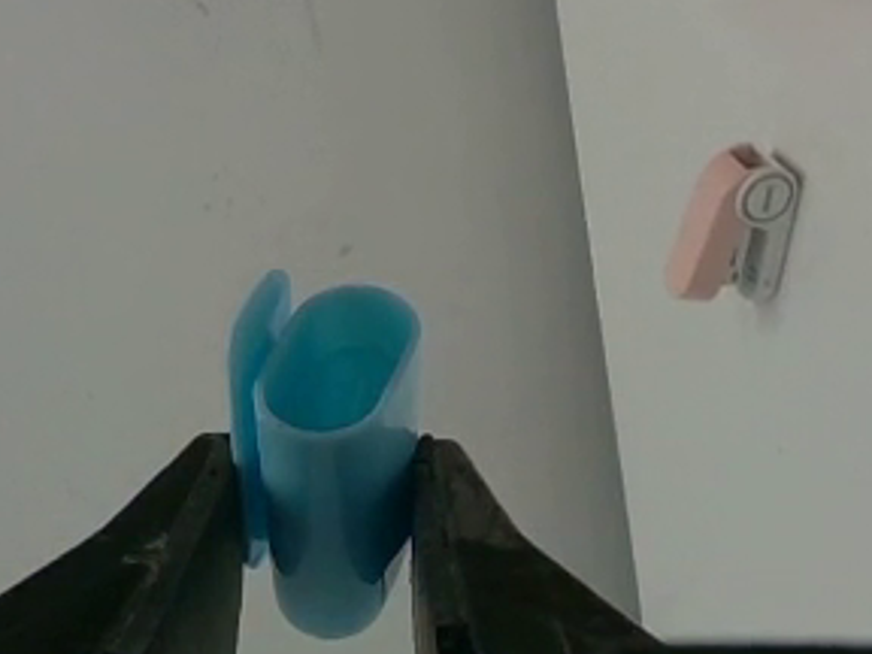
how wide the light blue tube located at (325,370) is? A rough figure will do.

2 centimeters

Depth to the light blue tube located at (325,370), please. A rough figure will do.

13 centimeters

